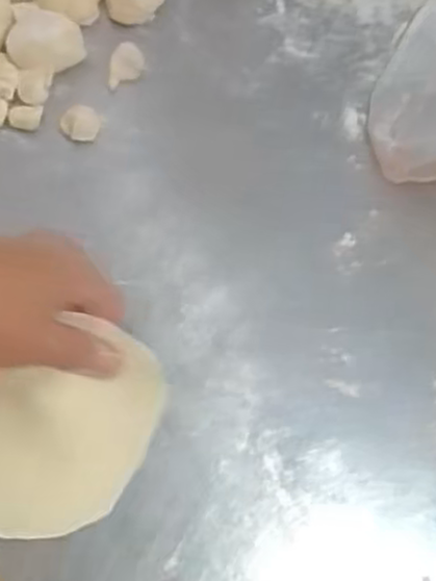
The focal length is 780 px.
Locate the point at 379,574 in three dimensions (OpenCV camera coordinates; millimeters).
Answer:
(84, 147, 423)

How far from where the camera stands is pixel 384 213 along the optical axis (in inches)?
19.15

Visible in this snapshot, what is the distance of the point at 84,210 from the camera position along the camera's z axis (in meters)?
0.48

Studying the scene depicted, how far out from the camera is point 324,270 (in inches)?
18.54

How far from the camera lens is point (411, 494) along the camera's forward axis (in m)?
0.43

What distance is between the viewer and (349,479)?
43.4 centimetres

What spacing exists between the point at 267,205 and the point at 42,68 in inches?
6.63

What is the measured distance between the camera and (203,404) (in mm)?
438

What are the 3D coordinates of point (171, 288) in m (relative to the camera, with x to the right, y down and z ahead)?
(-0.028, -0.001, 0.461)

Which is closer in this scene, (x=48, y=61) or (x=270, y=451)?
(x=270, y=451)

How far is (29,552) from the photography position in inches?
16.30

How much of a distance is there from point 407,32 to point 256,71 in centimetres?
11.0

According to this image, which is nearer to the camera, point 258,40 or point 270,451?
point 270,451

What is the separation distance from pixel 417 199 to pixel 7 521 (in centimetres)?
30.4

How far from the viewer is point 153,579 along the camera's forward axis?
411mm

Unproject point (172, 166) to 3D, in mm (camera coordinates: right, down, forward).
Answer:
(-29, -79, 492)

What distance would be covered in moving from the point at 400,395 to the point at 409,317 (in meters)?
0.05

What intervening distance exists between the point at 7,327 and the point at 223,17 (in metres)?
0.28

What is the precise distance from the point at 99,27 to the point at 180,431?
27.5 cm

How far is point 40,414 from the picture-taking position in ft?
1.39

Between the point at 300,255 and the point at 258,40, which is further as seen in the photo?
the point at 258,40
